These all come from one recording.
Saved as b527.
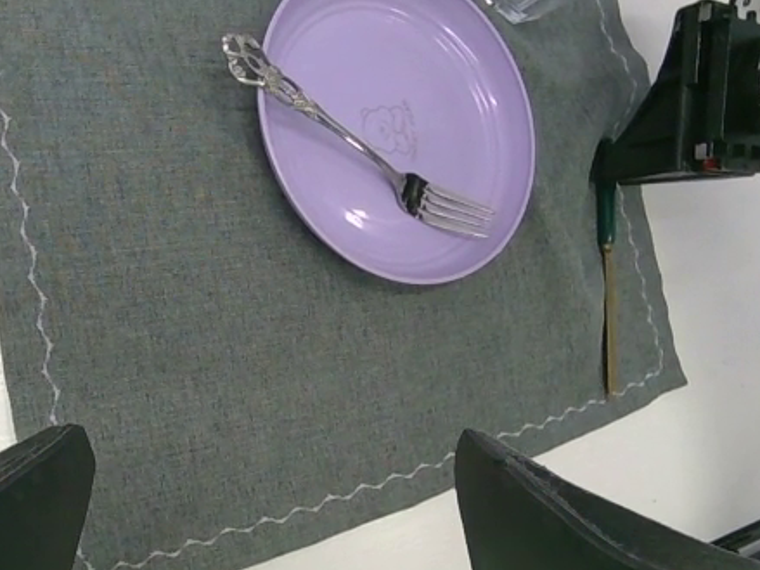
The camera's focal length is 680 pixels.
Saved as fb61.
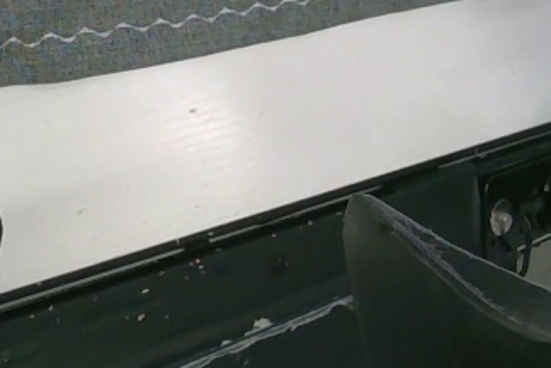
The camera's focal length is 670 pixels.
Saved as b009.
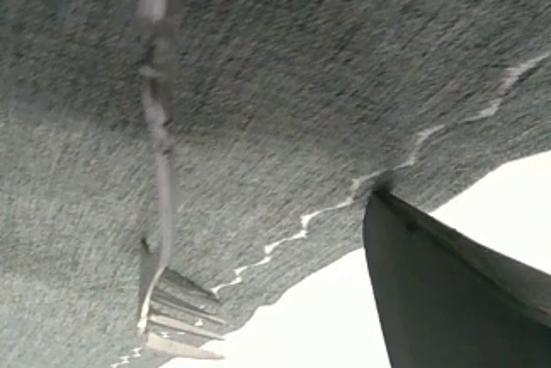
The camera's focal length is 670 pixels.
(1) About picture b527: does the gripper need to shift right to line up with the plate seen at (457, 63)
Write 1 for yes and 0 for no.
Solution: 1
